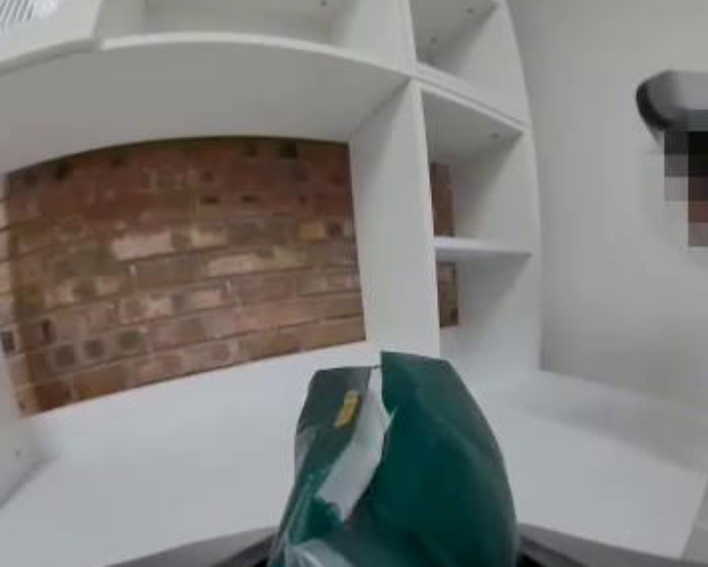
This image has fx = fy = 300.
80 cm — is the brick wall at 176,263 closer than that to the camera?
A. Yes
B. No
A.
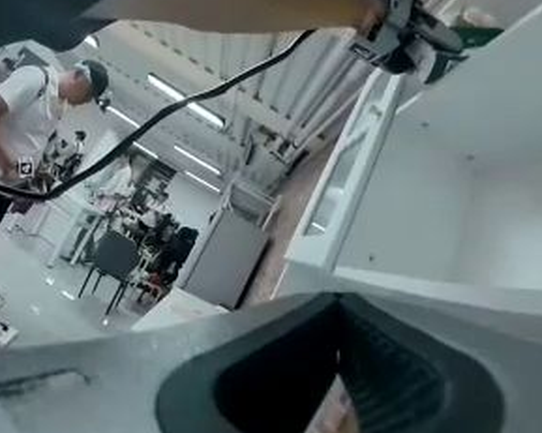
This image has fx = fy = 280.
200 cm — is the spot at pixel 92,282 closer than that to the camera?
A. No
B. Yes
A.
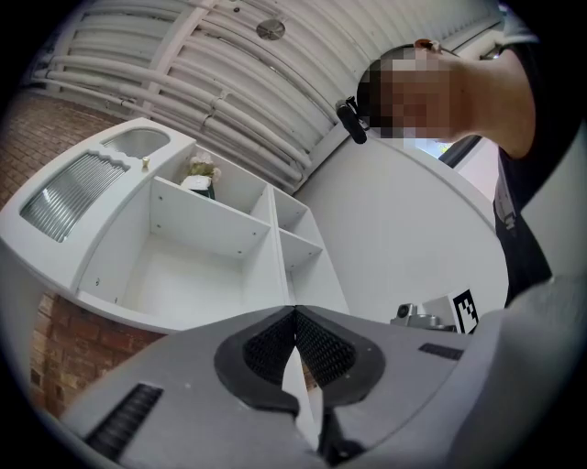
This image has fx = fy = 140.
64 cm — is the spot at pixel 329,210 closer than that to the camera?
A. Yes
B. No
B.
